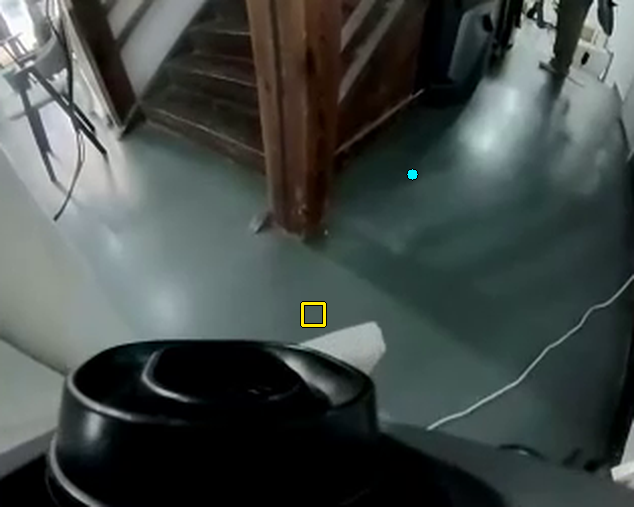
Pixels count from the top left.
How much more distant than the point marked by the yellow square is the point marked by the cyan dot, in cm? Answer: about 44.2 centimetres
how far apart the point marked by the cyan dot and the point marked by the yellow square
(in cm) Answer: about 84.8 centimetres
